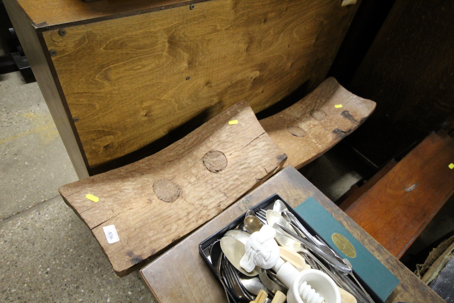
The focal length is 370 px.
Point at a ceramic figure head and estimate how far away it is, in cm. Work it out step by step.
Pixel: (261, 250)
Endpoints: (248, 272), (273, 228)
Size in the image = √((273 − 248)² + (272 − 228)²) = 51 px
Physical size ≈ 7.3 cm
Distance from the camera = focal length × physical size ÷ size in the image = 370 × 7.3 ÷ 51 = 53.0 cm
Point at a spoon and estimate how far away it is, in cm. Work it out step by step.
Pixel: (235, 254)
Endpoints: (223, 237), (252, 276)
Size in the image = √((252 − 223)² + (276 − 237)²) = 49 px
Physical size ≈ 7.8 cm
Distance from the camera = focal length × physical size ÷ size in the image = 370 × 7.8 ÷ 49 = 58.9 cm
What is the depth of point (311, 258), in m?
0.595
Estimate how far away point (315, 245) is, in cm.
62.1
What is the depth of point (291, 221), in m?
0.644
